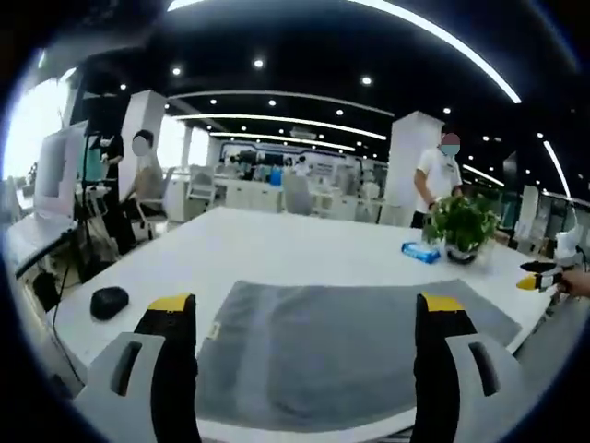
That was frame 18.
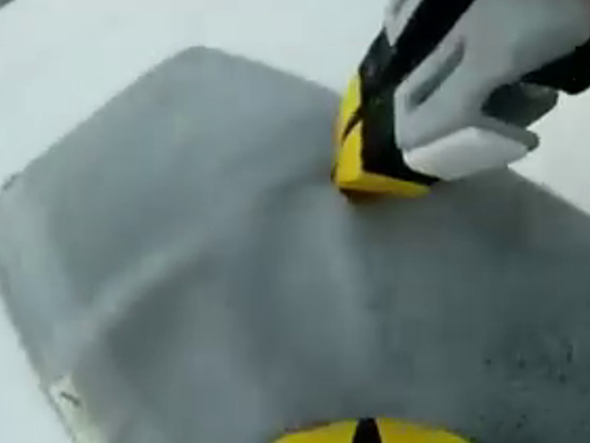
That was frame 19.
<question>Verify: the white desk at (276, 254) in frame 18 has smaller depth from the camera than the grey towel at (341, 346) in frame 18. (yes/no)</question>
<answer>no</answer>
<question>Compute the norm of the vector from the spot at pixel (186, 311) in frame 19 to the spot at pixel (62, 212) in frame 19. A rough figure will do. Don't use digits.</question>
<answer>ten centimetres</answer>
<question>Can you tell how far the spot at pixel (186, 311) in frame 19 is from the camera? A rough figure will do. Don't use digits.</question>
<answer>fifteen centimetres</answer>
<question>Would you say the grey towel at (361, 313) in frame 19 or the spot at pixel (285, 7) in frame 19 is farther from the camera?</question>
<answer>the spot at pixel (285, 7) in frame 19</answer>
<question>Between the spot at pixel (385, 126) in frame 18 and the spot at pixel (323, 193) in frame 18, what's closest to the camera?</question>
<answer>the spot at pixel (323, 193) in frame 18</answer>
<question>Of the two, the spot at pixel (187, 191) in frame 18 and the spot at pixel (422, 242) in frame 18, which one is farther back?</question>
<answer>the spot at pixel (187, 191) in frame 18</answer>
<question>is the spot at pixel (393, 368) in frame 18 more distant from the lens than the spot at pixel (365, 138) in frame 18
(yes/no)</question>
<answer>no</answer>
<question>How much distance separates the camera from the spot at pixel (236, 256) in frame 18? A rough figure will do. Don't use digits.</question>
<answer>fifty-five centimetres</answer>
